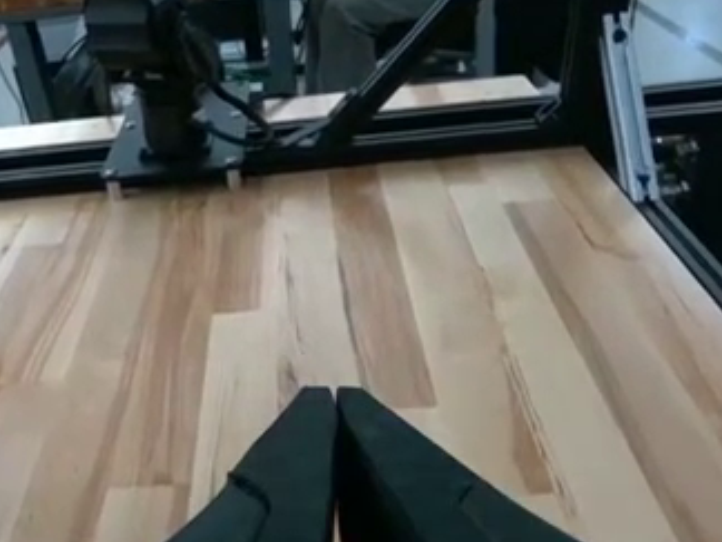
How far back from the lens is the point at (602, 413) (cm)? about 40.1 cm
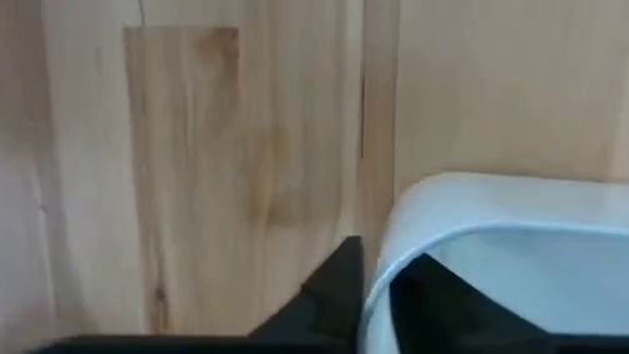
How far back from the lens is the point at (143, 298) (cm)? about 18.9 cm
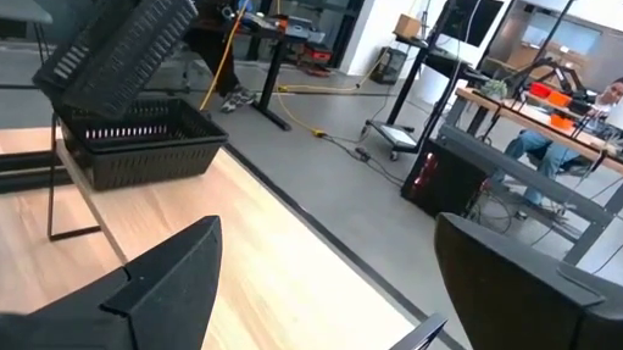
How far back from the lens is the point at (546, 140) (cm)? about 288.8 cm
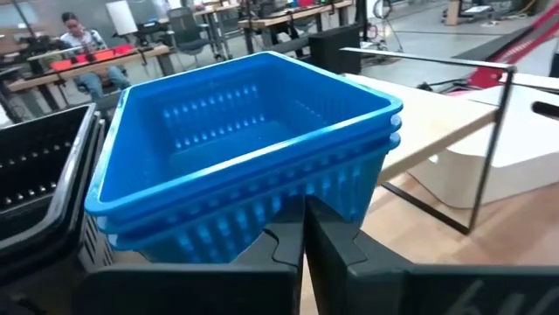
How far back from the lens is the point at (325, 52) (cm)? about 308.1 cm
